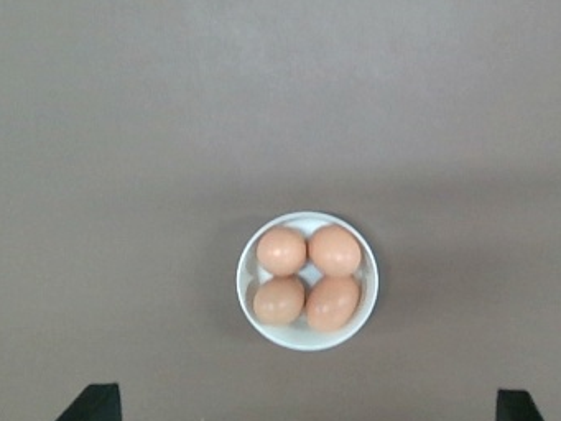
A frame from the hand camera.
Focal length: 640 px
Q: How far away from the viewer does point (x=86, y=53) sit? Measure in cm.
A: 57.4
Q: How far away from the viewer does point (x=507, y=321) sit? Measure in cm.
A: 58.0
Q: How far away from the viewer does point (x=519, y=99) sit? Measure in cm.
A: 54.4
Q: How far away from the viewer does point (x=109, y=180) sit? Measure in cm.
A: 59.2
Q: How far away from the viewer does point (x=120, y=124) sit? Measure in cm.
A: 58.2
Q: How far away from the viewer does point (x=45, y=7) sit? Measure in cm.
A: 57.1
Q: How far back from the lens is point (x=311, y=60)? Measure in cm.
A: 55.6
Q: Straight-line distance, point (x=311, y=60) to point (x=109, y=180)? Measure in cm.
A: 21.1
